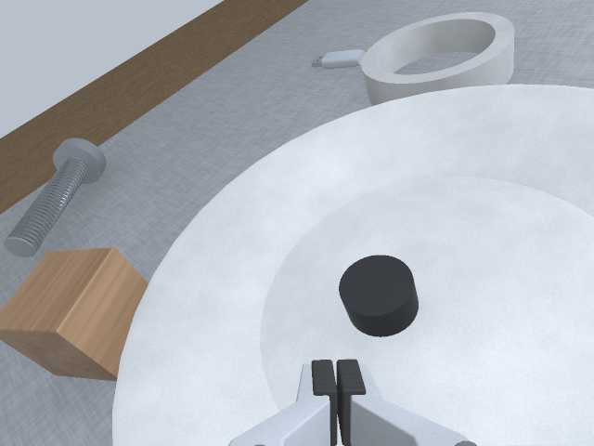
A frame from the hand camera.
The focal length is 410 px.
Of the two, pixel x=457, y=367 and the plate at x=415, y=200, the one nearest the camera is pixel x=457, y=367.
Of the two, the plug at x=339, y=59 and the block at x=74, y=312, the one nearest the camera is the block.
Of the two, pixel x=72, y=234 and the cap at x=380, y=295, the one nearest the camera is the cap at x=380, y=295.
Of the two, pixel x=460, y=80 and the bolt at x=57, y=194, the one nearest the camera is pixel x=460, y=80.
